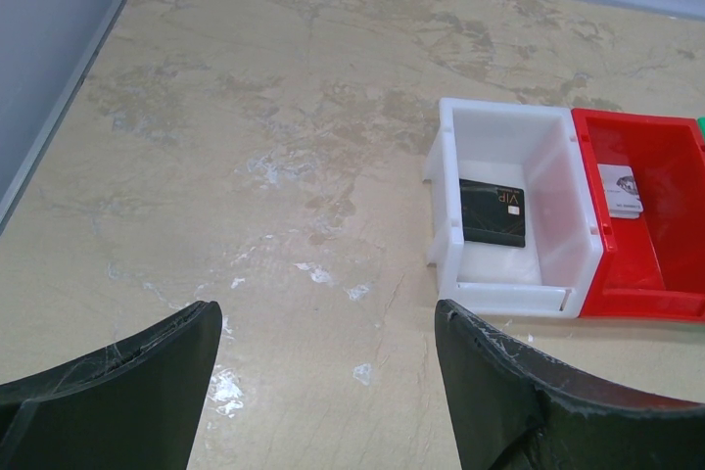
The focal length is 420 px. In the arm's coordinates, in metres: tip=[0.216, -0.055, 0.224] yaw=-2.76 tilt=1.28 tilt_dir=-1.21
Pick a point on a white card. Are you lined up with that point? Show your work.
White card: pixel (620, 189)
Where the gripper would land, going straight down: (319, 385)
Gap right in the picture ≈ 0.300 m
Gap up in the picture ≈ 0.189 m
Picture right, in the arm's axes = (cos(yaw), sin(yaw)) = (cos(-2.76), sin(-2.76)) = (-0.928, -0.372)
Picture up, in the arm's axes = (-sin(yaw), cos(yaw)) = (0.372, -0.928)
Move = gap right × picture right + gap up × picture up = 0.300 × (-0.928, -0.372) + 0.189 × (0.372, -0.928) = (-0.208, -0.287) m
New position = tip + move = (0.216, -0.055) + (-0.208, -0.287) = (0.008, -0.342) m
Distance to move = √((-0.208)² + (-0.287)²) = 0.354 m
Lined up (within 0.02 m)? 0.354 ≥ 0.02, so no
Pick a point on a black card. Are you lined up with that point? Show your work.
Black card: pixel (491, 210)
Where the gripper would land, going straight down: (319, 385)
Gap right in the picture ≈ 0.162 m
Gap up in the picture ≈ 0.162 m
Picture right, in the arm's axes = (cos(yaw), sin(yaw)) = (cos(-2.76), sin(-2.76)) = (-0.928, -0.372)
Picture up, in the arm's axes = (-sin(yaw), cos(yaw)) = (0.372, -0.928)
Move = gap right × picture right + gap up × picture up = 0.162 × (-0.928, -0.372) + 0.162 × (0.372, -0.928) = (-0.090, -0.211) m
New position = tip + move = (0.216, -0.055) + (-0.090, -0.211) = (0.126, -0.266) m
Distance to move = √((-0.090)² + (-0.211)²) = 0.229 m
Lined up (within 0.02 m)? 0.229 ≥ 0.02, so no
